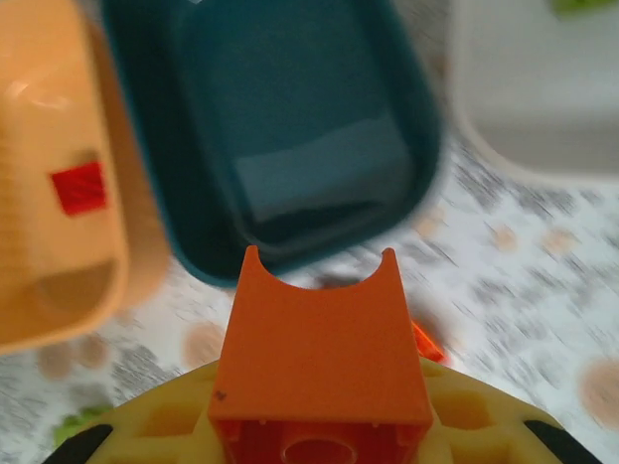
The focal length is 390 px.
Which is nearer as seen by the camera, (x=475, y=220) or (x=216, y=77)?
(x=475, y=220)

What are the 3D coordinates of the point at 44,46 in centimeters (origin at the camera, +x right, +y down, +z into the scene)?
(-21.1, -14.8, 30.5)

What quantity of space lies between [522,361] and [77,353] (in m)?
0.333

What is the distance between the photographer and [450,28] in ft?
0.807

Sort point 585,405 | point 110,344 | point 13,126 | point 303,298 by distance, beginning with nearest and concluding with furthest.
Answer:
point 303,298, point 585,405, point 110,344, point 13,126

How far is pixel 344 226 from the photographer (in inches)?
10.21

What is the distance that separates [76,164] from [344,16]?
0.808 feet

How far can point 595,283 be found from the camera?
22.1 centimetres

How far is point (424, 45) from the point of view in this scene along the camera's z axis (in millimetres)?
251

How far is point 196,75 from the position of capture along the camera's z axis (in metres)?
0.296

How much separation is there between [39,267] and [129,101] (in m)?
0.188

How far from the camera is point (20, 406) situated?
13.18 inches

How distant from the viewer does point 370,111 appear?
257mm

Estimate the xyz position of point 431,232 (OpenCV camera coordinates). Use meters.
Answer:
(0.078, 0.000, 0.246)

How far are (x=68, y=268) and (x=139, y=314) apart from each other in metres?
0.078

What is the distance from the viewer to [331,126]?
0.869ft

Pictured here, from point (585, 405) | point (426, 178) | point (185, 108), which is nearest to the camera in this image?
point (426, 178)

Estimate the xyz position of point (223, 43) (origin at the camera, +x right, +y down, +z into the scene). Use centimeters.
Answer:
(-6.5, -14.3, 29.1)

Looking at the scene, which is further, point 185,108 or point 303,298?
point 185,108

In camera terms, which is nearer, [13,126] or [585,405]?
[585,405]

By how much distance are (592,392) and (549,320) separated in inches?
1.77

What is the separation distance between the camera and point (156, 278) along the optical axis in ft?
0.914

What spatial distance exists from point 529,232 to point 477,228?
29mm
